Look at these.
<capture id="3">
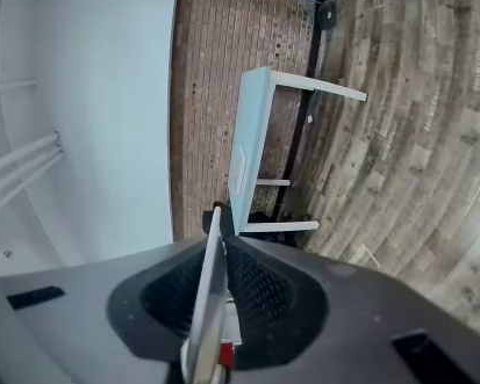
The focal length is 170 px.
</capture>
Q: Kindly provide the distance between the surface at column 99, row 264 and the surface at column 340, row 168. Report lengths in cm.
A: ~157 cm
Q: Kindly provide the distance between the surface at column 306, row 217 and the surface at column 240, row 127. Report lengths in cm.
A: ~110 cm
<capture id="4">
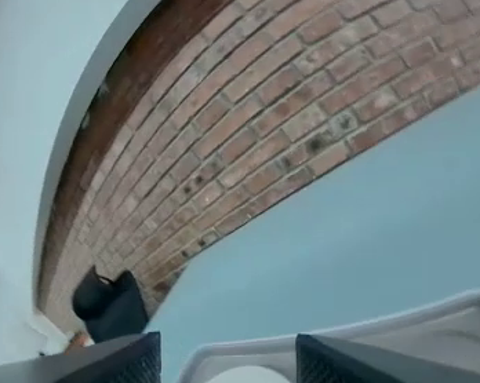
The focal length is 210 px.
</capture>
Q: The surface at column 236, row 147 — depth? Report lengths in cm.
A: ~64 cm
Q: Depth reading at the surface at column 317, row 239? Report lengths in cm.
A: ~34 cm
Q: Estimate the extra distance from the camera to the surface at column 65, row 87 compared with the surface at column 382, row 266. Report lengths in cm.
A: ~35 cm
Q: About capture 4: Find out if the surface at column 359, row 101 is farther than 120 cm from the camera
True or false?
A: False
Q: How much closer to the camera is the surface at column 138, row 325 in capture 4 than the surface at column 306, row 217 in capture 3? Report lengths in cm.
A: 113 cm
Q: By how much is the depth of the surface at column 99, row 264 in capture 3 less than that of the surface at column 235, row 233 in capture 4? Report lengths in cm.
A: 64 cm
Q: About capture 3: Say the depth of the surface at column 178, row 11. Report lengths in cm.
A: ~102 cm
